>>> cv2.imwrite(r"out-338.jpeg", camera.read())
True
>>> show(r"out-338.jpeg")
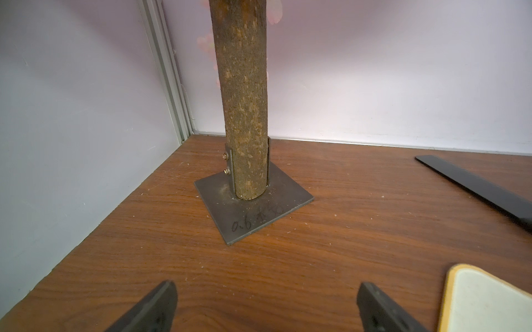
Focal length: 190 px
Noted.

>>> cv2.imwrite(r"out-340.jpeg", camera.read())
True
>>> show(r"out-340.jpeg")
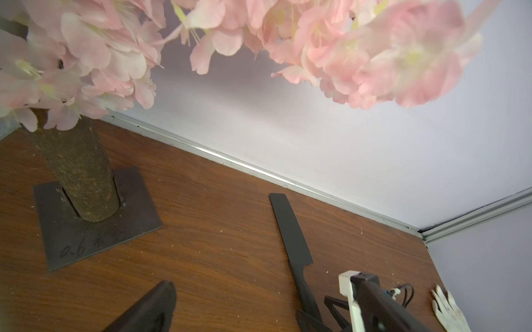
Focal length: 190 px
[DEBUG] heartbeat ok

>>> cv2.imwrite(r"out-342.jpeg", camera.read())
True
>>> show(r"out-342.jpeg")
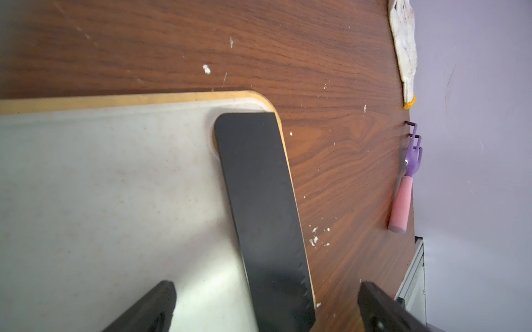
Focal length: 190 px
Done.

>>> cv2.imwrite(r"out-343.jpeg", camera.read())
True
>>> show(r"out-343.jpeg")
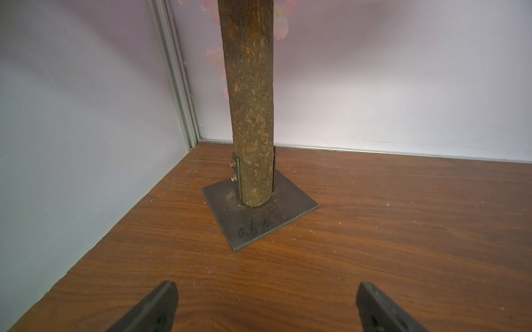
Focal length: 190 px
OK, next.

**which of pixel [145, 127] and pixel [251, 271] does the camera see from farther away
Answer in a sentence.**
Pixel [145, 127] is the farther one.

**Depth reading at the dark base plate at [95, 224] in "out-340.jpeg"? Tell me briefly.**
Roughly 0.296 m from the viewpoint.

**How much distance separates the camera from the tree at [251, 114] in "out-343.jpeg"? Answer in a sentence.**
Its depth is about 0.203 m.

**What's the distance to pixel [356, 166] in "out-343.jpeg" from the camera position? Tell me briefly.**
0.367 m, roughly.

